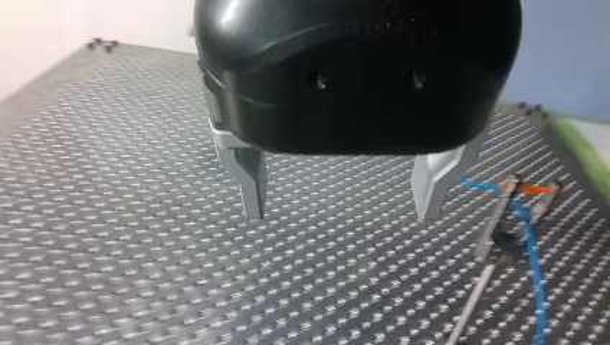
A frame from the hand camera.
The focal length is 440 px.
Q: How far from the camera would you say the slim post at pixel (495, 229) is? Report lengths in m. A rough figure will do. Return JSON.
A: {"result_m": 0.27}
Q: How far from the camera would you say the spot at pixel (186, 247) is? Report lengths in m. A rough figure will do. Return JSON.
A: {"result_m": 0.41}
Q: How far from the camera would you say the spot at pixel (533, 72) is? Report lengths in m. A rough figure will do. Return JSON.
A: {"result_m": 0.85}
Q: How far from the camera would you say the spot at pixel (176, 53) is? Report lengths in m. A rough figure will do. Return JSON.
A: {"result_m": 0.78}
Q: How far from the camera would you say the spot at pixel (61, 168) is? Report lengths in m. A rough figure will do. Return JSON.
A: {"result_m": 0.47}
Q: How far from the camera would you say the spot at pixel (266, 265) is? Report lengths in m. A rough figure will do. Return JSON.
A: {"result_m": 0.40}
